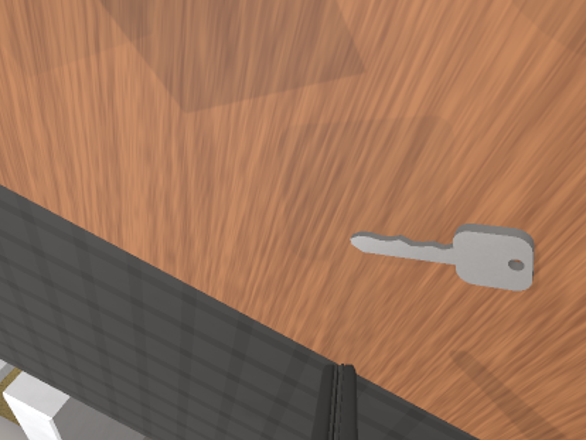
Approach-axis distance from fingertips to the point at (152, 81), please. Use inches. 2.1 inches
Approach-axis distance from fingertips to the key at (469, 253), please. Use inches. 1.0 inches
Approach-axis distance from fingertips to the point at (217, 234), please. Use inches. 2.2 inches
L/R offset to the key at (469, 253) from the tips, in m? 0.032 meters to the right
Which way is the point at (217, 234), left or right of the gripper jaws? left
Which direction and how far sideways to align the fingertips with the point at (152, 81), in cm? 5.1 centimeters to the left
